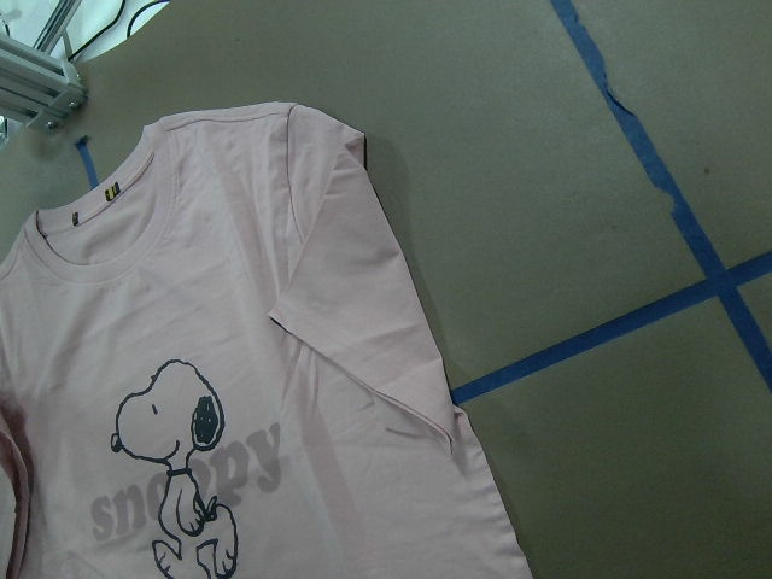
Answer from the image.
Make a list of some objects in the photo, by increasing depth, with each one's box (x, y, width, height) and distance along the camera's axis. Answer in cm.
blue tape: [551, 0, 221, 391]; 29.0 cm
blue tape: [451, 281, 264, 124]; 29.9 cm
pink t-shirt: [0, 103, 531, 476]; 42.8 cm
blue tape: [75, 135, 24, 53]; 50.5 cm

